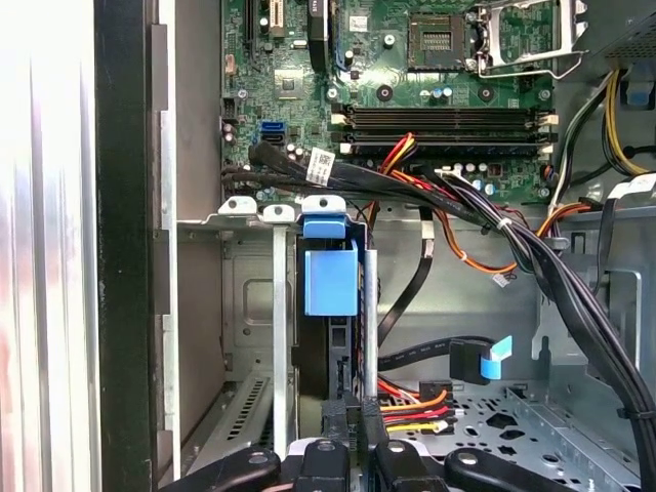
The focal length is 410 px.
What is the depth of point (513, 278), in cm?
31.0
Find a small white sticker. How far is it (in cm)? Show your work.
Pixel: (320, 162)
Edge pixels: (314, 184), (324, 150)
Span in the image = √((324 − 314)² + (184 − 150)²) = 35 px
Actual span ≈ 2.1 cm
Depth = focal length × actual span ÷ span in the image = 410 × 2.1 ÷ 35 = 24.6 cm
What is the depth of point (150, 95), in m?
0.147
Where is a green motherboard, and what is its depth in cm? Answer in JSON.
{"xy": [394, 76], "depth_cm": 29.8}
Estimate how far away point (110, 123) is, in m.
0.144
